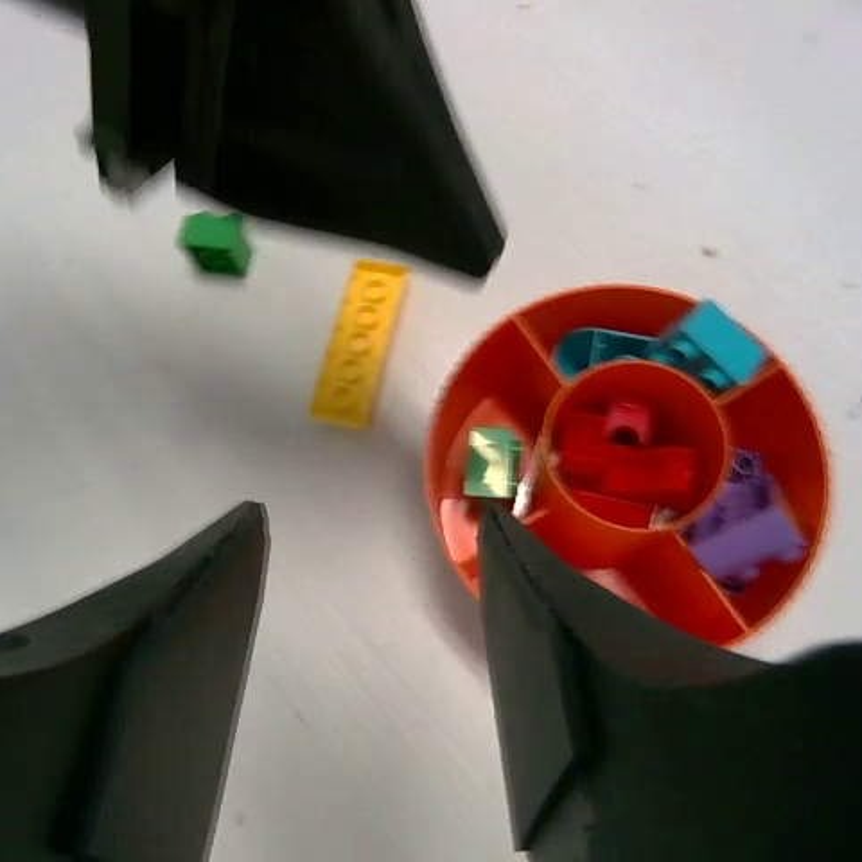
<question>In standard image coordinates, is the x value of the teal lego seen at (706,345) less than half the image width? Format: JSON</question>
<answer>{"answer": "no"}</answer>
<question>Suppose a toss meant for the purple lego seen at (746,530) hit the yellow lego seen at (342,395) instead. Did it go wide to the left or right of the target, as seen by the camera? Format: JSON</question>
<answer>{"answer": "left"}</answer>
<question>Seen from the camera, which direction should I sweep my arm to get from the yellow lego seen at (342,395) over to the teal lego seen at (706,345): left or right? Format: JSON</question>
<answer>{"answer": "right"}</answer>
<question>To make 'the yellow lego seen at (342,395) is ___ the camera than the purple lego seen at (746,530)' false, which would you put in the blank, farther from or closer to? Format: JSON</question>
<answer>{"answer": "closer to"}</answer>
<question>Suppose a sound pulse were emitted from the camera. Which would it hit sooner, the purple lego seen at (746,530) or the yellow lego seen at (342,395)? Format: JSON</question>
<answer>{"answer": "the purple lego"}</answer>
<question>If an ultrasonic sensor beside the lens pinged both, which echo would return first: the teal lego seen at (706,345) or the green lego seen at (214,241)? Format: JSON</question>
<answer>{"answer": "the teal lego"}</answer>
